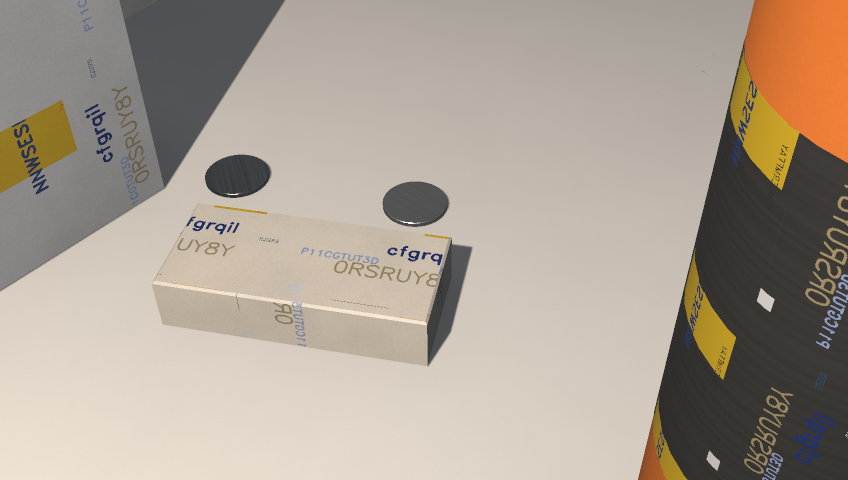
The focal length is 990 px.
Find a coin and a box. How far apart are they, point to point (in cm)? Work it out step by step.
Coin: at (237, 176), depth ≈ 38.9 cm
Box: at (307, 283), depth ≈ 31.8 cm
Gap in the image plane ≈ 5.3 cm
Depth gap = 38.9 - 31.8 = 7.1 cm
Straight-line distance = sqrt(gap in the image plane^2 + depth gap^2) = sqrt(5.3^2 + 7.1^2) = 8.9 cm
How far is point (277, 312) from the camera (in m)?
0.316
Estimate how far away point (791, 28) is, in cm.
15.7
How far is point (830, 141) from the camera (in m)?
0.156
